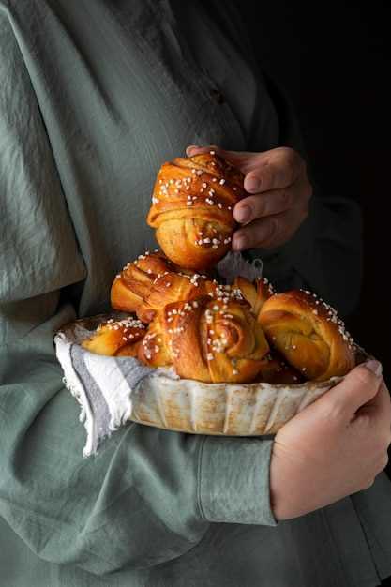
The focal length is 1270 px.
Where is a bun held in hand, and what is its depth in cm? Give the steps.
Pixel: (195, 209)
Edges: (187, 268), (203, 153)
Apparent size = √((203 − 187)² + (268 − 153)²) = 116 px
Real size ≈ 10.4 cm
Distance from the camera = focal length × real size ÷ apparent size = 1270 × 10.4 ÷ 116 = 113.9 cm
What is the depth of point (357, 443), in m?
1.12
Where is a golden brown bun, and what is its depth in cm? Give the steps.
Pixel: (207, 340)
Edges: (145, 338), (267, 344)
Apparent size = √((267 − 145)² + (344 − 338)²) = 122 px
Real size ≈ 10.1 cm
Distance from the camera = focal length × real size ÷ apparent size = 1270 × 10.1 ÷ 122 = 105.1 cm
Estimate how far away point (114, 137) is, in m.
1.22
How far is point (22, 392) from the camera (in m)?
1.19
